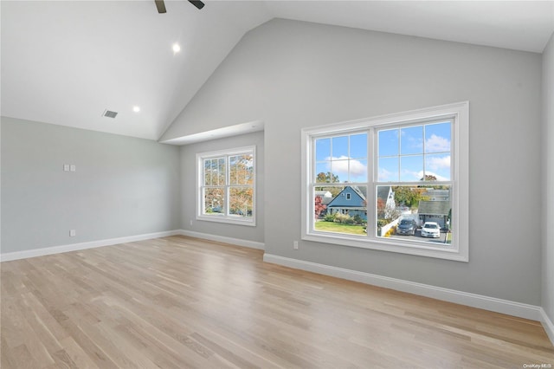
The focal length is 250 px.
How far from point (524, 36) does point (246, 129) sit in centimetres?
408

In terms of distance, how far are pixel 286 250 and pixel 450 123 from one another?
9.32 feet

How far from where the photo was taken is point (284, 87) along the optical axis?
414 cm

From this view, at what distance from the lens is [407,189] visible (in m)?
3.22

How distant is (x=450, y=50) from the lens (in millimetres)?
2807

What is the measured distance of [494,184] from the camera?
259 centimetres

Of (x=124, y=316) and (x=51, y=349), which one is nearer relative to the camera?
(x=51, y=349)

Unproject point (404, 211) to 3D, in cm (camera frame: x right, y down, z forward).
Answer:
(165, 35, 326)

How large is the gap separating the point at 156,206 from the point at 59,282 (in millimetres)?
3320

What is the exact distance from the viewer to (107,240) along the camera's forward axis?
223 inches

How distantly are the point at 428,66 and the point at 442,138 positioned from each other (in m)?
0.85

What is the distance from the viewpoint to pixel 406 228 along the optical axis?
3.23 metres

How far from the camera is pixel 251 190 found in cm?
566

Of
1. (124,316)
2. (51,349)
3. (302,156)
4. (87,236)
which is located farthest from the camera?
(87,236)

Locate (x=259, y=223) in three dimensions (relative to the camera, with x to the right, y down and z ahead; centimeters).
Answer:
(-37, 81, 534)

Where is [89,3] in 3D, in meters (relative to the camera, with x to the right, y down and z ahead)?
(-2.49, -2.39, 3.36)

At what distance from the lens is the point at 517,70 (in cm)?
249

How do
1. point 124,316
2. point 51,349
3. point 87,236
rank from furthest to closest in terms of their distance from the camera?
point 87,236 → point 124,316 → point 51,349

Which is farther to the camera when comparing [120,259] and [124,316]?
[120,259]

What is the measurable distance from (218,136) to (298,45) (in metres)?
2.77

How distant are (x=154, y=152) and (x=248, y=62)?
11.8ft

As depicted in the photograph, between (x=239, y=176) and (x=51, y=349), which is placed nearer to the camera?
(x=51, y=349)

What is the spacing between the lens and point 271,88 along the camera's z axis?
14.1ft
